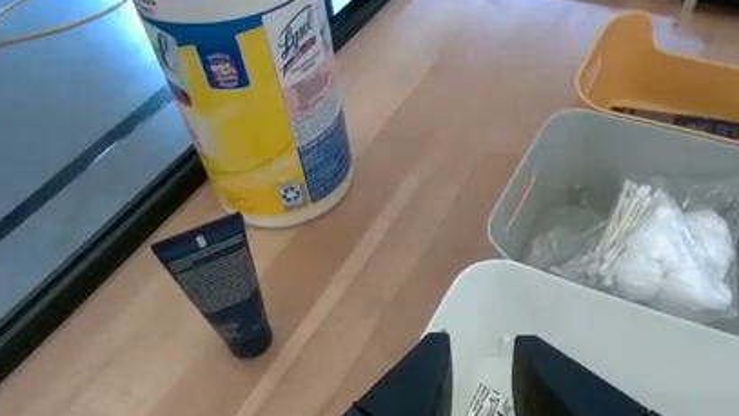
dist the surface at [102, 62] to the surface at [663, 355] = 2.510 metres
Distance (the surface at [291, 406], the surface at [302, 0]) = 0.230 metres
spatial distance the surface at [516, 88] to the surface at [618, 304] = 0.310 metres
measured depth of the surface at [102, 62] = 2.407 metres
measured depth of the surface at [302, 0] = 0.343 metres
